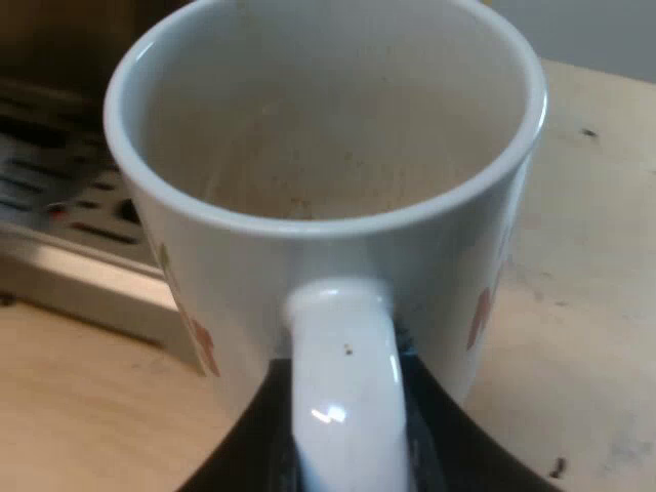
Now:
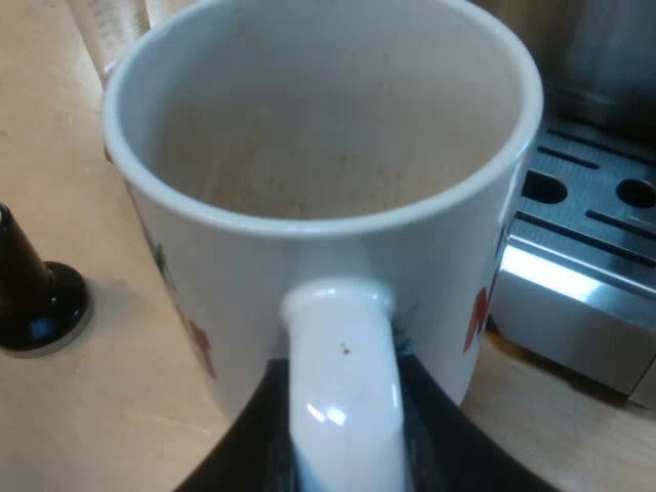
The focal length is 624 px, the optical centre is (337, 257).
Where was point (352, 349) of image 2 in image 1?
moved
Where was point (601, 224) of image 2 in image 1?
hidden
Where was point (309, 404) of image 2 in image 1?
moved
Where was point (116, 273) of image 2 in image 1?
out of view
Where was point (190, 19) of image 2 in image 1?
moved
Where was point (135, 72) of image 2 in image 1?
moved
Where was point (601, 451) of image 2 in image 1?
hidden
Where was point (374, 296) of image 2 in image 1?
moved
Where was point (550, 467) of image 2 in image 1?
hidden
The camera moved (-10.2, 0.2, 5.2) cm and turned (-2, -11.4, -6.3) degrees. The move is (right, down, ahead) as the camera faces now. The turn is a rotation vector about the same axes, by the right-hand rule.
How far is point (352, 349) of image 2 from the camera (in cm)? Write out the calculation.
Same point in image 1: it moved, so can't triangulate
Estimated depth ≈ 9.5 cm
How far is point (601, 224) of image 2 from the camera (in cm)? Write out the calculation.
Same point in image 1: hidden, so can't triangulate
Estimated depth ≈ 28.0 cm
